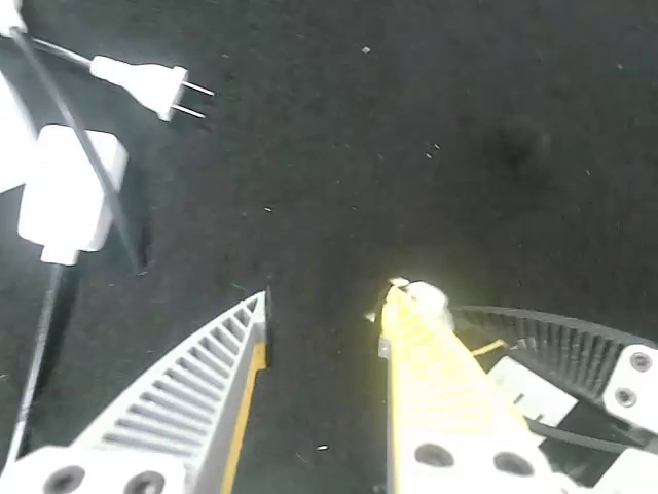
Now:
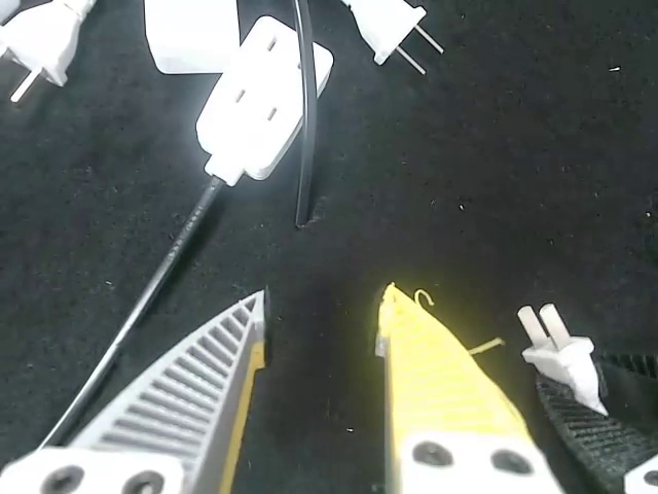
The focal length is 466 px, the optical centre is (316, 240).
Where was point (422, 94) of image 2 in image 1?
[211, 130]
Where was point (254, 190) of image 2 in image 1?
[97, 260]
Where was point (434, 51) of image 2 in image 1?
[206, 96]
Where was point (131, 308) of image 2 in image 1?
[25, 389]
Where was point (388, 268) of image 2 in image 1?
[224, 279]
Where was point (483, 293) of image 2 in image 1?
[313, 269]
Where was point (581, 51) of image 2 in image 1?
[334, 46]
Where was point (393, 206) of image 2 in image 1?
[216, 228]
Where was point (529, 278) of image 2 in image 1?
[347, 243]
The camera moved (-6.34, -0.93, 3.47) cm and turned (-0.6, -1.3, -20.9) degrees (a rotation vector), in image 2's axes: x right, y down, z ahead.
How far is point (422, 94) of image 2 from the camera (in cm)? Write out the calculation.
In image 1: (211, 130)
Lens distortion: small
With the camera's turn undone = (211, 130) rotated by (0.6, 1.3, 20.9) degrees = (268, 97)
Disparity in x = 268 - 422 = -154 px
Pixels from centre = 268 - 316 = -48 px
Depth = (focal length * move right - pixels from centre * move ahead) / disparity = (466 * (-6.34) - (-48) * 3.47) / (-154) = (-2954.44 - (-166.56)) / (-154) = -2787.88 / (-154) = 18.1 cm
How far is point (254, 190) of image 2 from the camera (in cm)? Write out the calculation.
In image 1: (97, 260)
Lens distortion: small
With the camera's turn undone = (97, 260) rotated by (0.6, 1.3, 20.9) degrees = (118, 178)
Disparity in x = 118 - 254 = -136 px
Pixels from centre = 118 - 316 = -198 px
Depth = (focal length * move right - pixels from centre * move ahead) / disparity = (466 * (-6.34) - (-198) * 3.47) / (-136) = (-2954.44 - (-687.06)) / (-136) = -2267.38 / (-136) = 16.7 cm
